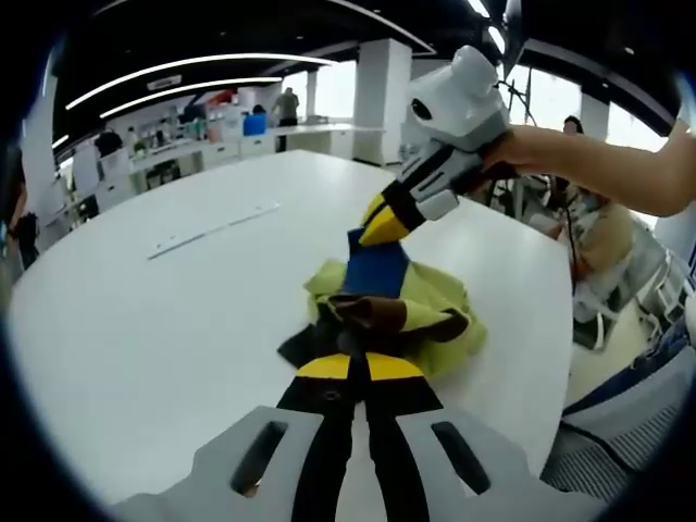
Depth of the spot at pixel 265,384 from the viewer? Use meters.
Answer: 0.166 meters
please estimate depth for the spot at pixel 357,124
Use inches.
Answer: 162.7 inches
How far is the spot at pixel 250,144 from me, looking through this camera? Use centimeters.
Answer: 194.7 centimeters
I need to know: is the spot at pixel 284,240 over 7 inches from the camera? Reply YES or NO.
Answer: YES
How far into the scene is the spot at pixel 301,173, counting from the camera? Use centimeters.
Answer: 68.3 centimeters
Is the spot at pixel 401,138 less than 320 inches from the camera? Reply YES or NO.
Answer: YES
